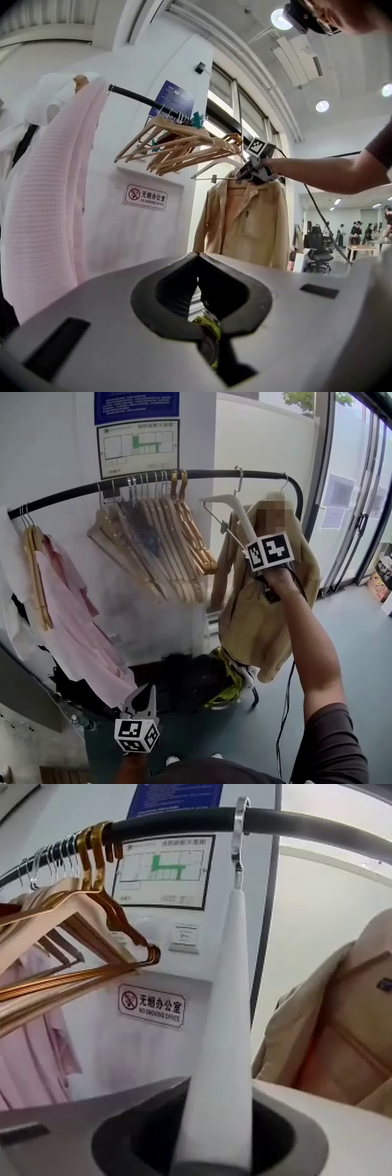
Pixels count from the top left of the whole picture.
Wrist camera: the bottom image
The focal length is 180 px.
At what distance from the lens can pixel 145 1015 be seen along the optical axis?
59.0 cm

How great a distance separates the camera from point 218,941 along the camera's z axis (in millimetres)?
439

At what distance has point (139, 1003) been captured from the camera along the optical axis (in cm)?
58.9

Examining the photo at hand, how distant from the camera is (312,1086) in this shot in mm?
195

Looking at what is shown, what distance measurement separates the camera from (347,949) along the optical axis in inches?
6.94

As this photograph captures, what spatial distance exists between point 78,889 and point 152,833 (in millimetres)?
106

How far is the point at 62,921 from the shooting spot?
0.183m

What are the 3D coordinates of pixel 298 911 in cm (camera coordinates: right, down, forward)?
(42.2, -29.6, 65.7)

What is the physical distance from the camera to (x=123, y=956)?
0.323 metres

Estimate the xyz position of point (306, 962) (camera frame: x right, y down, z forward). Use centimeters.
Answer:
(46.1, -7.7, 66.9)

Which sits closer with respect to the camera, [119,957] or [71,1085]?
[119,957]

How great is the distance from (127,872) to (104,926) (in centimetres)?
33.8

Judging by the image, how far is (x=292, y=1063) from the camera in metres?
0.216

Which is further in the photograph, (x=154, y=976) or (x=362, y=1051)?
(x=154, y=976)

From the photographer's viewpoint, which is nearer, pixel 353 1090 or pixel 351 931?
pixel 353 1090

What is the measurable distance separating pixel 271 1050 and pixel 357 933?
2.495ft

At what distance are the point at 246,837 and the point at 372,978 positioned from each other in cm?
44.8

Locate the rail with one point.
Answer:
[340, 828]
